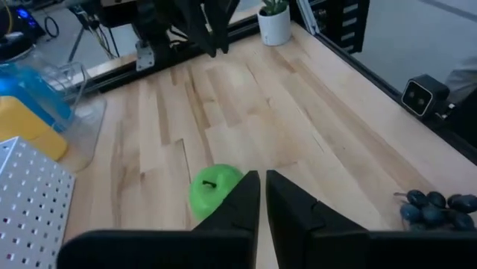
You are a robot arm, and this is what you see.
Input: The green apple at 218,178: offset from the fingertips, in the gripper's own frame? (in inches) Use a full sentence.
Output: In the gripper frame, the offset from the fingertips to the green apple at 218,178 is 1.5 inches to the left, 3.8 inches down and 6.6 inches forward.
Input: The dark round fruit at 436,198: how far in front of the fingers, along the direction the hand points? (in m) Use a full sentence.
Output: Ignoring sideways offset, the dark round fruit at 436,198 is ahead of the fingertips along the approach axis by 0.129 metres.
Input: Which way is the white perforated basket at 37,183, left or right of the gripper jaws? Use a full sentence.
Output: Aligning the TCP with the white perforated basket at 37,183 requires a shift to the left.
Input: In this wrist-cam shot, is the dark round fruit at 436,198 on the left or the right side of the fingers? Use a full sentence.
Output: To bring the tool in line with the dark round fruit at 436,198, nudge it right.
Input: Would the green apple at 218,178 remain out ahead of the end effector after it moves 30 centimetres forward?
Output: no
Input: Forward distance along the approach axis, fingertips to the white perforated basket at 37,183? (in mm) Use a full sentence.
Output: The forward offset of the white perforated basket at 37,183 from the gripper's fingertips along the gripper's axis is 222 millimetres.
